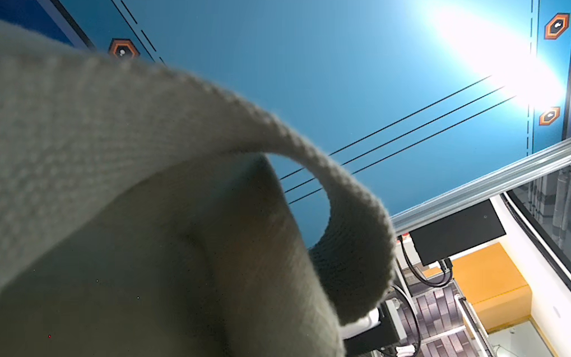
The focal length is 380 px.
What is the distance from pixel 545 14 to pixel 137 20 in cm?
66.9

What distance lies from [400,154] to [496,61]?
9.12 inches

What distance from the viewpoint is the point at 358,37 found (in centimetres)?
64.2

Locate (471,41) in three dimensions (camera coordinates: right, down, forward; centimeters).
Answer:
(32.4, -22.1, 67.1)

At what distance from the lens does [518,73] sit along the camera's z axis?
719mm

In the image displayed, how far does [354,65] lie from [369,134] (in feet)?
0.48

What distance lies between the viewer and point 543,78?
28.80 inches

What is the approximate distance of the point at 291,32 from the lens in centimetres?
62.4

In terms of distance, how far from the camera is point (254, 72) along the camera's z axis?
2.162 ft

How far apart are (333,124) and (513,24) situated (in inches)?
13.41

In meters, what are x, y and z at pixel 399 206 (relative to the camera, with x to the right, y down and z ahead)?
(0.275, 0.066, 0.905)

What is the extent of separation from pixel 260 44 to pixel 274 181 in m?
0.59

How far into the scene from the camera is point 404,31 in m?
0.64

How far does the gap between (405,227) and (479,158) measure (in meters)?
0.22

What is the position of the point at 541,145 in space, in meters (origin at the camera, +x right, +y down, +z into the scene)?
(0.563, -0.066, 0.835)

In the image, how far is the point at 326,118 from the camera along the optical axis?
2.403 ft

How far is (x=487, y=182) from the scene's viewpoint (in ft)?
2.85

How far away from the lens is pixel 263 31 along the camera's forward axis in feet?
2.03
